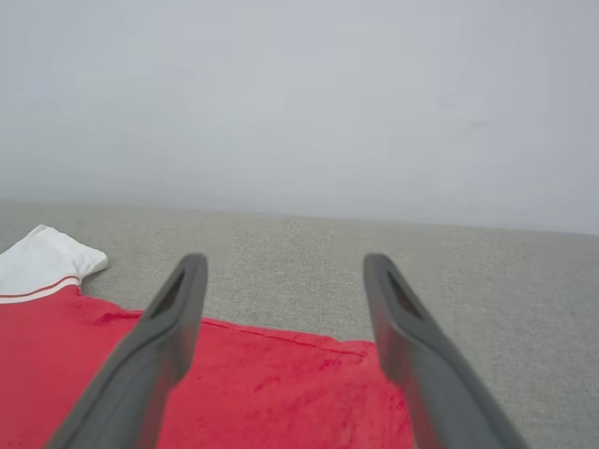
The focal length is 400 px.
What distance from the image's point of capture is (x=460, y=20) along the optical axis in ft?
1.559

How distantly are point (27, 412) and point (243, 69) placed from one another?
0.470 meters

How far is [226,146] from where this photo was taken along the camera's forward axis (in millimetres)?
619

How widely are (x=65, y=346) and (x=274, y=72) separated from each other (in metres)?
0.421

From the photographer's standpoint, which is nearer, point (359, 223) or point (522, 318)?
point (522, 318)

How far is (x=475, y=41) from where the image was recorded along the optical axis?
1.581ft

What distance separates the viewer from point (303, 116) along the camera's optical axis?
571mm

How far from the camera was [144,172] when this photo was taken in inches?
26.56

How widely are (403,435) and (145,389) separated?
0.207m

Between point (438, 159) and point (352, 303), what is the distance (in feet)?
1.038

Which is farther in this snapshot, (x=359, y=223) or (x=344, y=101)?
(x=344, y=101)

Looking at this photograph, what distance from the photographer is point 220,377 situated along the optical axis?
26.4 centimetres

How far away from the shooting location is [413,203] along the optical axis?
0.600m

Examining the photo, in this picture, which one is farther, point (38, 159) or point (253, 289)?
point (38, 159)

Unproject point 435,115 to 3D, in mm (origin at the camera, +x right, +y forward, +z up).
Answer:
(176, 534, 142)

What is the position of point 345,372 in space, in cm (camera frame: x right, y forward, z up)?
(3.0, 26.5, -9.9)

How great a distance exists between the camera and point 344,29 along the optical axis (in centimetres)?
50.6

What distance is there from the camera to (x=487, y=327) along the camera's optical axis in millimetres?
303

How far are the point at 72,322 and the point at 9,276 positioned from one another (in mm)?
123

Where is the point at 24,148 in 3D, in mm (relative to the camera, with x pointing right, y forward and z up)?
(-509, 712, 142)

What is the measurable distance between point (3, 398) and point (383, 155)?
503 mm

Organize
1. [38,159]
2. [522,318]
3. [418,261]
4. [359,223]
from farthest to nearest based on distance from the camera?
1. [38,159]
2. [359,223]
3. [418,261]
4. [522,318]

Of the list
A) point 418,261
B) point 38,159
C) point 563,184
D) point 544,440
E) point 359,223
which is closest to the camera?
point 544,440
